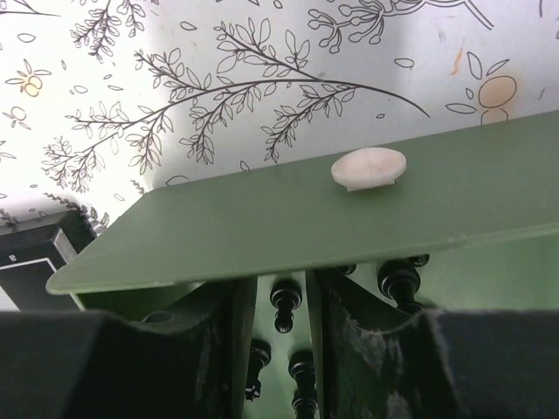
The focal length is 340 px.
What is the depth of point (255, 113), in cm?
13.1
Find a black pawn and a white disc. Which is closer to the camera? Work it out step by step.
Black pawn: pixel (286, 301), depth ≈ 16.0 cm
White disc: pixel (369, 168), depth ≈ 10.4 cm
Compare the depths: 10.4 < 16.0
Closer to the camera: white disc
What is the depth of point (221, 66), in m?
0.124
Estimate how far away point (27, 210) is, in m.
0.159
